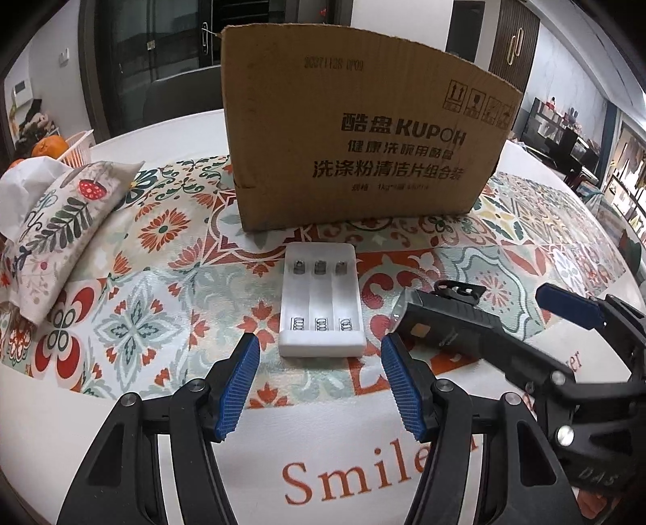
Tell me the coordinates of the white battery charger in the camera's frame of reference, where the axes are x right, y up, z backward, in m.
[0.001, -0.016, -0.146]

